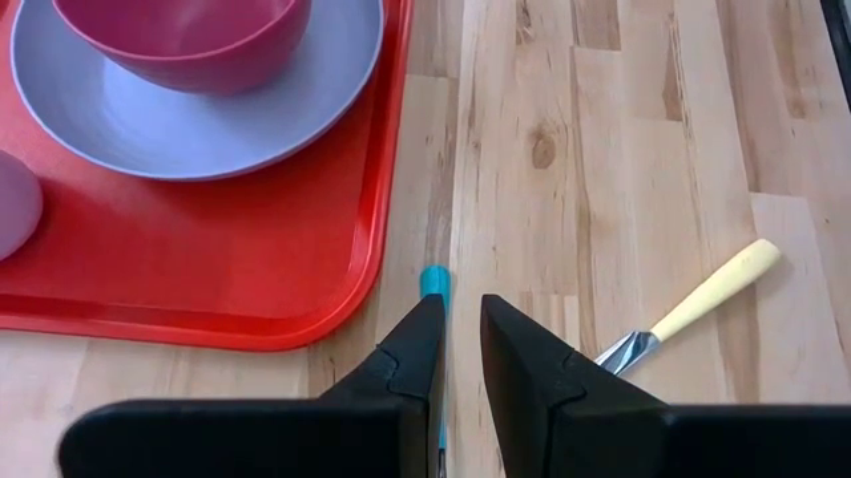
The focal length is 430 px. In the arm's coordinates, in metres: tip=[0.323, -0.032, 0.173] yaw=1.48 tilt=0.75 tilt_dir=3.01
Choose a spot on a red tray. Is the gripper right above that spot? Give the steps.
Red tray: pixel (229, 264)
Where the gripper would land: (437, 382)
Offset right in the image ≈ -0.136 m
Offset up in the image ≈ 0.073 m
Image right, in the arm's axes = (cos(yaw), sin(yaw)) = (cos(1.48), sin(1.48)) = (0.091, 0.996)
Image up, in the arm's axes = (-sin(yaw), cos(yaw)) = (-0.996, 0.091)
Move = offset right · image right + offset up · image up = -0.136 · (0.091, 0.996) + 0.073 · (-0.996, 0.091) = (-0.085, -0.129) m
New position = tip + move = (0.323, -0.032) + (-0.085, -0.129) = (0.238, -0.161) m
Distance to move = √((-0.085)² + (-0.129)²) = 0.154 m
Lined up (within 0.02 m)? 0.154 ≥ 0.02, so no
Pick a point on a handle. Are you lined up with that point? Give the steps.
Handle: pixel (742, 270)
Where the gripper would land: (437, 382)
Offset right in the image ≈ 0.204 m
Offset up in the image ≈ 0.069 m
Image right, in the arm's axes = (cos(yaw), sin(yaw)) = (cos(1.48), sin(1.48)) = (0.091, 0.996)
Image up, in the arm's axes = (-sin(yaw), cos(yaw)) = (-0.996, 0.091)
Move = offset right · image right + offset up · image up = 0.204 · (0.091, 0.996) + 0.069 · (-0.996, 0.091) = (-0.050, 0.209) m
New position = tip + move = (0.323, -0.032) + (-0.050, 0.209) = (0.273, 0.177) m
Distance to move = √((-0.050)² + 0.209²) = 0.215 m
Lined up (within 0.02 m)? 0.215 ≥ 0.02, so no
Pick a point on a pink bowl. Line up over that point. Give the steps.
Pink bowl: pixel (222, 52)
Where the gripper would land: (437, 382)
Offset right in the image ≈ -0.121 m
Offset up in the image ≈ 0.165 m
Image right, in the arm's axes = (cos(yaw), sin(yaw)) = (cos(1.48), sin(1.48)) = (0.091, 0.996)
Image up, in the arm's axes = (-sin(yaw), cos(yaw)) = (-0.996, 0.091)
Move = offset right · image right + offset up · image up = -0.121 · (0.091, 0.996) + 0.165 · (-0.996, 0.091) = (-0.175, -0.106) m
New position = tip + move = (0.323, -0.032) + (-0.175, -0.106) = (0.148, -0.138) m
Distance to move = √((-0.175)² + (-0.106)²) = 0.205 m
Lined up to begin with (within 0.02 m)? 0.205 ≥ 0.02, so no
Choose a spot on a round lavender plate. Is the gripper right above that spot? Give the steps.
Round lavender plate: pixel (157, 133)
Where the gripper would land: (437, 382)
Offset right in the image ≈ -0.198 m
Offset up in the image ≈ 0.166 m
Image right, in the arm's axes = (cos(yaw), sin(yaw)) = (cos(1.48), sin(1.48)) = (0.091, 0.996)
Image up, in the arm's axes = (-sin(yaw), cos(yaw)) = (-0.996, 0.091)
Move = offset right · image right + offset up · image up = -0.198 · (0.091, 0.996) + 0.166 · (-0.996, 0.091) = (-0.183, -0.182) m
New position = tip + move = (0.323, -0.032) + (-0.183, -0.182) = (0.140, -0.214) m
Distance to move = √((-0.183)² + (-0.182)²) = 0.258 m
Lined up (within 0.02 m)? 0.258 ≥ 0.02, so no
